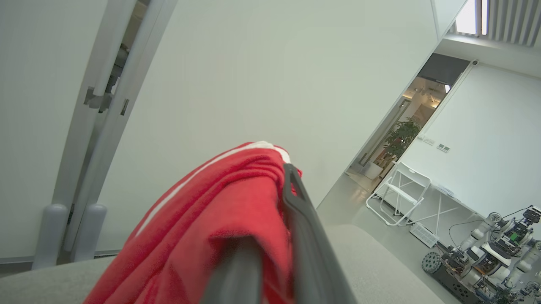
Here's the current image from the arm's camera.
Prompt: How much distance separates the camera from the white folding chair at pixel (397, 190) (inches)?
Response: 91.7 in.

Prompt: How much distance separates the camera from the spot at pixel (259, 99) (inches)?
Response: 20.5 in.

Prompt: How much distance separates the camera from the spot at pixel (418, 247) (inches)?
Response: 82.9 in.

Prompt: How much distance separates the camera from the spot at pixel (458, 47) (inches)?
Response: 93.2 in.

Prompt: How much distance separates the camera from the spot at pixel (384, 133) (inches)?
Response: 153.7 in.

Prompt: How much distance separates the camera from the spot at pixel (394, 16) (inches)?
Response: 23.7 in.

